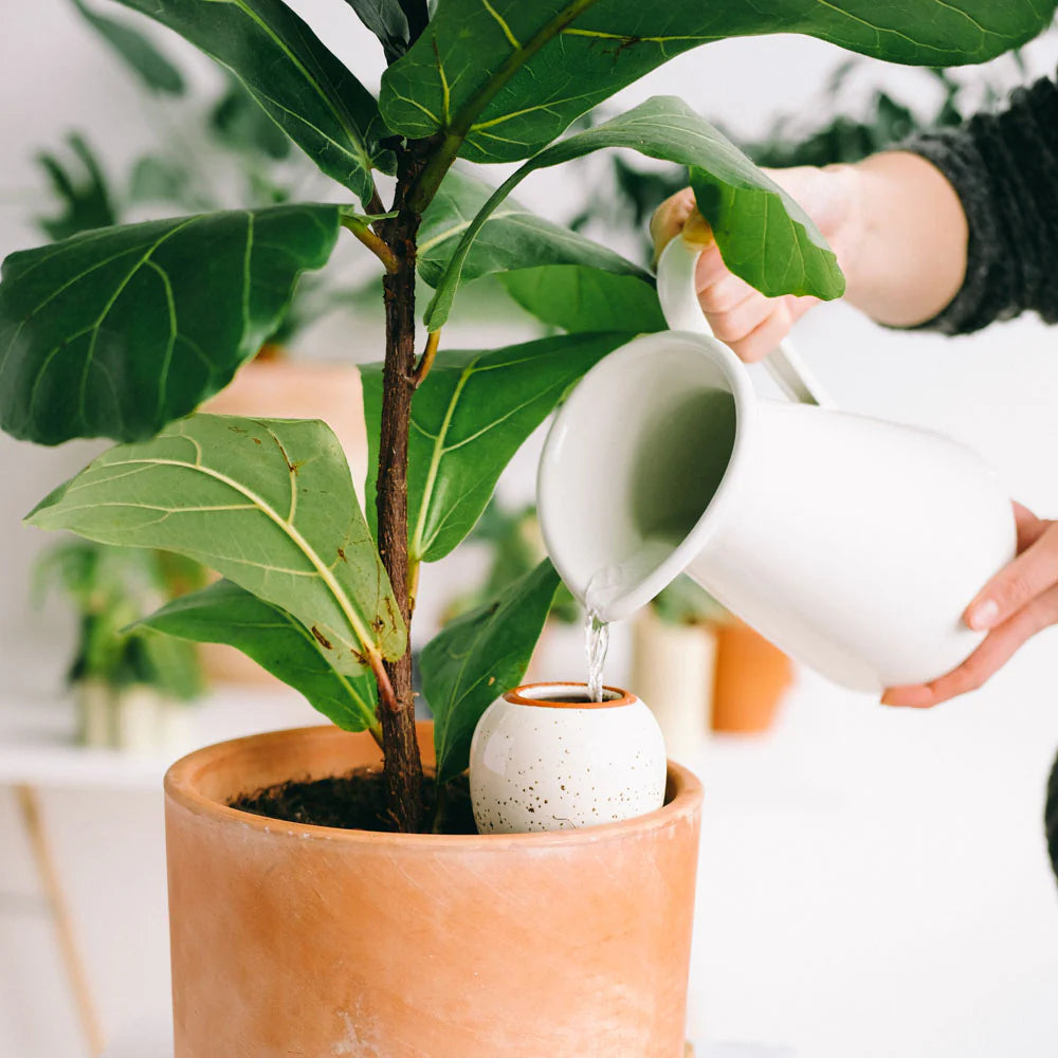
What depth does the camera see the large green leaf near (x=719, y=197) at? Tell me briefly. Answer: Somewhere near 28.6 in.
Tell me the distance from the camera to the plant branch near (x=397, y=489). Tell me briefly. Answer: That's 28.4 in.
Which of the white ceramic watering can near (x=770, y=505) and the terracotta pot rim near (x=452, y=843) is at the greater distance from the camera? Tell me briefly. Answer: The white ceramic watering can is more distant.
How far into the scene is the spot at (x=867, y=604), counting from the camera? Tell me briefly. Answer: It's 30.7 in away.
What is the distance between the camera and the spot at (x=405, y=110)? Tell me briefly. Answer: 25.5 in.
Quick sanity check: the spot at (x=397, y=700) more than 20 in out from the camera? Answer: yep
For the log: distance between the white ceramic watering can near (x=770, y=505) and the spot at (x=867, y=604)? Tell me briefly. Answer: It comes to 3.1 in.
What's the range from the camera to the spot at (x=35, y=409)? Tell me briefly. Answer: 22.6 in from the camera.
